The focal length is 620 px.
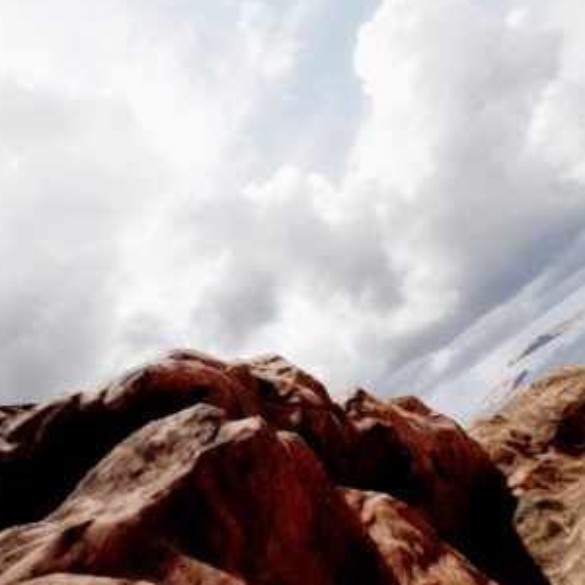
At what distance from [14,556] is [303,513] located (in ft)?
15.6

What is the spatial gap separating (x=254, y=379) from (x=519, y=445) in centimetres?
1252

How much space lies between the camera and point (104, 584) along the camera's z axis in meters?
4.48

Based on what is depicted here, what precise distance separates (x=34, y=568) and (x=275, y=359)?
55.3 feet

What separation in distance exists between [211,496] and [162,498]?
1.09m

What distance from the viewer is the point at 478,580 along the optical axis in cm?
1189

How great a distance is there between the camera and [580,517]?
633 inches

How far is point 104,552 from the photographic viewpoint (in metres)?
6.87

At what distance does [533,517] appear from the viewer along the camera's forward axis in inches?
690

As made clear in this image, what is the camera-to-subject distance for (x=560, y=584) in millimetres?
14146

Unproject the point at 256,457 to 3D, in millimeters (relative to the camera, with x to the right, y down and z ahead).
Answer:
(-595, 2886, 10563)

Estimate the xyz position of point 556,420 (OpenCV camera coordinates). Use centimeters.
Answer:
(1140, 554, 2513)

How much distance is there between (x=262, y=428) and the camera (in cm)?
1136

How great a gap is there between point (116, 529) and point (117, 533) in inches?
2.7

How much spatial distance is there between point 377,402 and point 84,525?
15.3 metres

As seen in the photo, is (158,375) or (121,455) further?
(158,375)

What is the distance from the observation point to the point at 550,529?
1671cm

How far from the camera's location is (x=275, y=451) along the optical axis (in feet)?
36.1

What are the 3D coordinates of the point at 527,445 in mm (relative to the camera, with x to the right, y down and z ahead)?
(9991, 6544, 24763)
